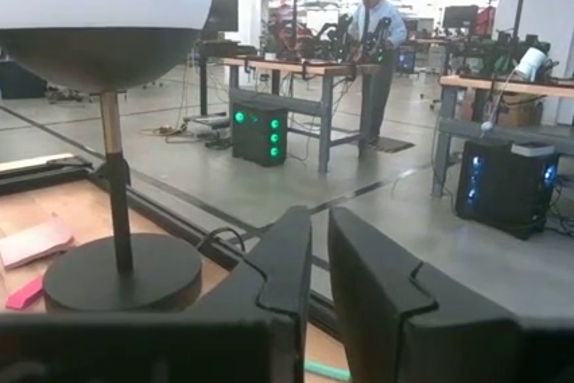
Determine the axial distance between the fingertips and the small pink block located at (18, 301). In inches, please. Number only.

9.7

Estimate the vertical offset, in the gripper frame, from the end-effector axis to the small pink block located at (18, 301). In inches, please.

down: 8.4

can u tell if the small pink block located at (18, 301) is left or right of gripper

left

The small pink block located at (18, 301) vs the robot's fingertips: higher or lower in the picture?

lower

